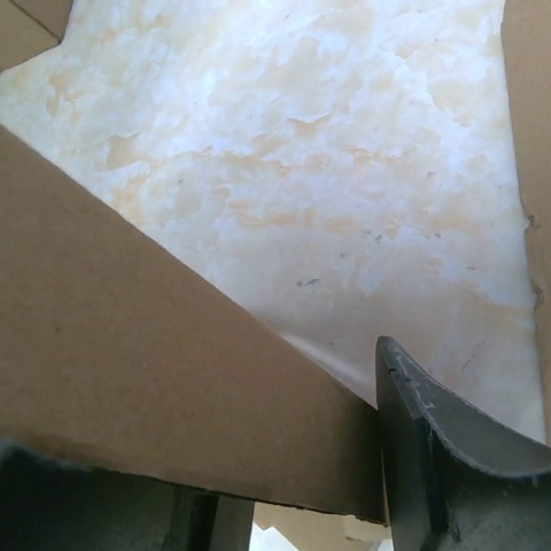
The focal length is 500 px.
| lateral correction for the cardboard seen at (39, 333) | left |
